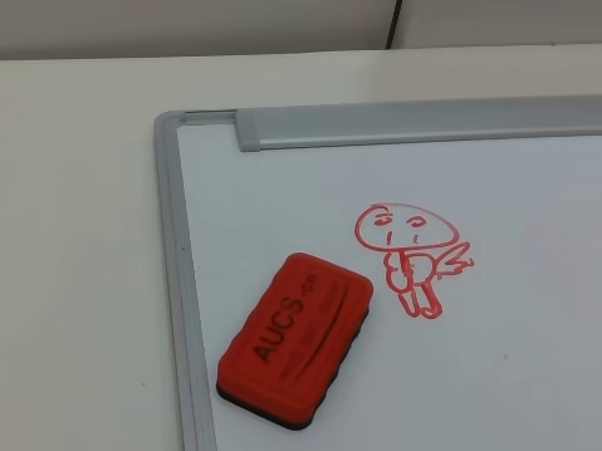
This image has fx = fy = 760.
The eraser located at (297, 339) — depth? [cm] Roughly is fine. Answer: Maybe 43 cm.
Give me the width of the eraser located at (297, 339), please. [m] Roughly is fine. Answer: I'd put it at 0.06 m.
